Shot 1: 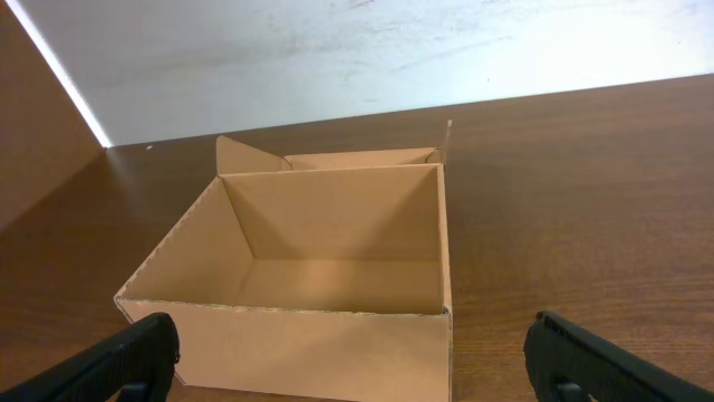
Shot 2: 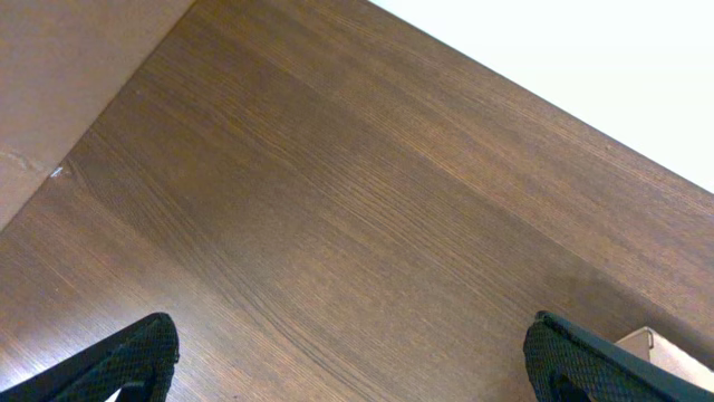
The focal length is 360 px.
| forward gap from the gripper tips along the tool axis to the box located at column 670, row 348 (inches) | 7.2 |
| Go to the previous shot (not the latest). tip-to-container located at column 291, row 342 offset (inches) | left 1.5 / down 3.6 / forward 3.1 |
